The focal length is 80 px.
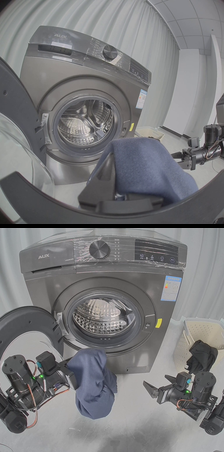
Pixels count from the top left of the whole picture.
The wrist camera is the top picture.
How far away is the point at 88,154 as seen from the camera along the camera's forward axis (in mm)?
367

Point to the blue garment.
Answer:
(147, 169)

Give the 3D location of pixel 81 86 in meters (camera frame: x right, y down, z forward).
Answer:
(-0.113, -0.089, 0.256)

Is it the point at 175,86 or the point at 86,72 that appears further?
the point at 175,86

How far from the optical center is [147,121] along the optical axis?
61.24 inches

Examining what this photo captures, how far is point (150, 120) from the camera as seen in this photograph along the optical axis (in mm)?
1611

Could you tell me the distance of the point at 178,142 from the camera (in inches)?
51.56

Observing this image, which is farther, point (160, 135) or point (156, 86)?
point (156, 86)

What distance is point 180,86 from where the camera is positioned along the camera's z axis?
169.9cm

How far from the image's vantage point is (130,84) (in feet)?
1.110

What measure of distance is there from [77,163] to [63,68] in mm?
441

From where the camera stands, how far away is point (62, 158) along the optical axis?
0.987 ft

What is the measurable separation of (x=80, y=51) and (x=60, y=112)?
215 millimetres

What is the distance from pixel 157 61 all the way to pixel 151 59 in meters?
0.222

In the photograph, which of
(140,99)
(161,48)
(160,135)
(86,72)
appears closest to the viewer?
(86,72)

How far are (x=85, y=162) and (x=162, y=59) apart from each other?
6.689 feet

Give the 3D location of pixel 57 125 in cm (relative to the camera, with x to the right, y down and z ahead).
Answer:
(-20.9, 5.2, 25.1)

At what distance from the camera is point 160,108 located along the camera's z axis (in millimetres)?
1702
